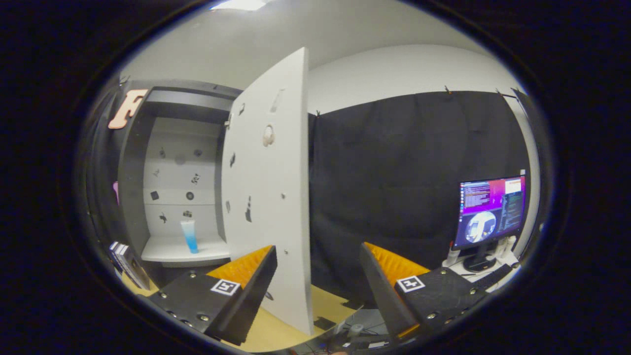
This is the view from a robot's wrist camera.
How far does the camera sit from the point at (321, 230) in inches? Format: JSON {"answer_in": 51.1}
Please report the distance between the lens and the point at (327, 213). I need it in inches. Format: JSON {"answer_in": 50.4}
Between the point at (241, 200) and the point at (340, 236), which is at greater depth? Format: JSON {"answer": "point at (340, 236)"}
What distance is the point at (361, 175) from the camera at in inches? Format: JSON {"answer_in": 44.8}
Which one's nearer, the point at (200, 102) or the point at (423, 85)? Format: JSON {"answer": "point at (200, 102)"}
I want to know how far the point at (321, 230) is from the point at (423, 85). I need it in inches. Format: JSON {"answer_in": 66.1}
